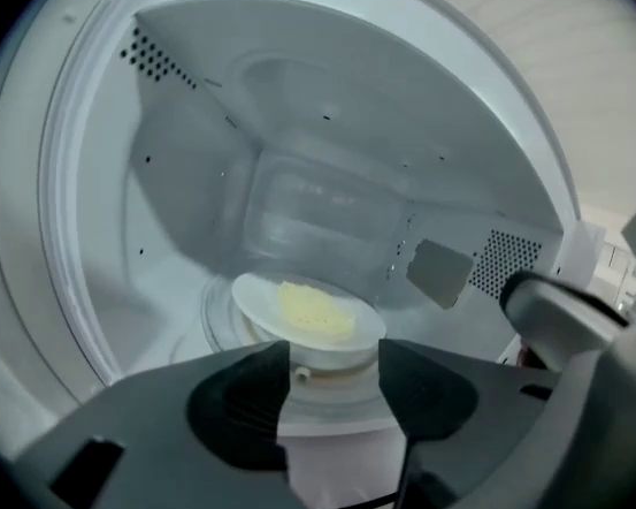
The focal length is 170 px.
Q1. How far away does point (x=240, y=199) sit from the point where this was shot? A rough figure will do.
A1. Close to 24 centimeters.

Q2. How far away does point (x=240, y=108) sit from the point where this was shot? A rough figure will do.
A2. Close to 11 centimeters.

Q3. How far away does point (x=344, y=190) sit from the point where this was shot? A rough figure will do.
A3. Close to 28 centimeters.

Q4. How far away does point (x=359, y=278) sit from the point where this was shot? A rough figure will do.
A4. Close to 34 centimeters.

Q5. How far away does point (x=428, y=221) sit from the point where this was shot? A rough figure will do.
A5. Close to 25 centimeters.

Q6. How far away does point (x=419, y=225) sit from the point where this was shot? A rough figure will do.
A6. Close to 27 centimeters.

